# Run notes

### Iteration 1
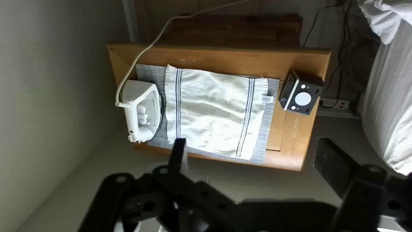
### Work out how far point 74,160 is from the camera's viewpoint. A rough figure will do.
96 cm

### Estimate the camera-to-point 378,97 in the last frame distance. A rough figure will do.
81 cm


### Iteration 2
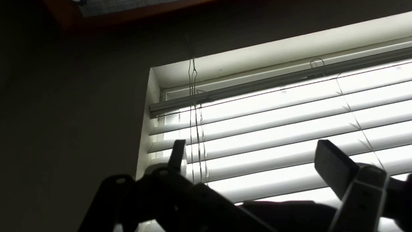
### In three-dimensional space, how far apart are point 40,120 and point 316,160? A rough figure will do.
59 cm


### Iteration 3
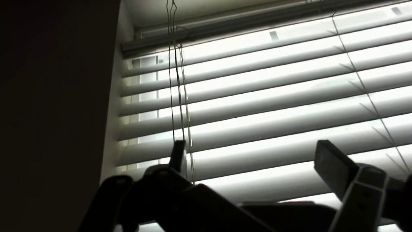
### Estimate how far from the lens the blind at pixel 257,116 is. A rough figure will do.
38 cm

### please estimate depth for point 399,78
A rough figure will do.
37 cm

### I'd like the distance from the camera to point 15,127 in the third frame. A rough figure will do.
37 cm


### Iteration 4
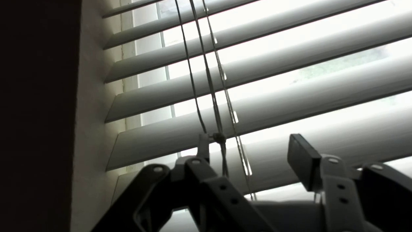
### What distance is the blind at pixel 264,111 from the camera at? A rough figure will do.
20 cm


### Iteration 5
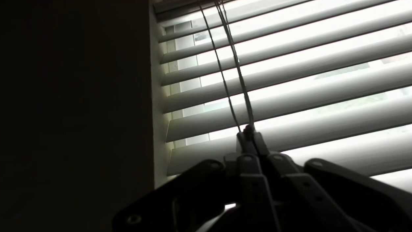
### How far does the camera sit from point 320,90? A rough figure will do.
30 cm

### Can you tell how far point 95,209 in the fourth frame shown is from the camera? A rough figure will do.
17 cm


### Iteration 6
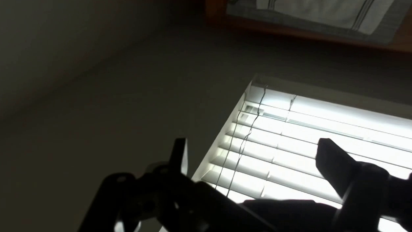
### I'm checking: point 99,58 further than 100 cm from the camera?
no

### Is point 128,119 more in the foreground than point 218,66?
yes

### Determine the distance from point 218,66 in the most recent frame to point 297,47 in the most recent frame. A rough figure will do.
29 cm

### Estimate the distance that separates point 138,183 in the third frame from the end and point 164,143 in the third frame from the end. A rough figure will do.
10 cm

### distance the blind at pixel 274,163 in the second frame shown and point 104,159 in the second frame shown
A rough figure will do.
30 cm

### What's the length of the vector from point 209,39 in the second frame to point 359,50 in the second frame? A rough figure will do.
38 cm

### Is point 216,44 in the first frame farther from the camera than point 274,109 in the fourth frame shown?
yes

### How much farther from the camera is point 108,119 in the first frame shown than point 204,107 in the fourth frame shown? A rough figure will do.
91 cm

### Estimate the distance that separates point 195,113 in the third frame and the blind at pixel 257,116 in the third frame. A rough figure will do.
10 cm

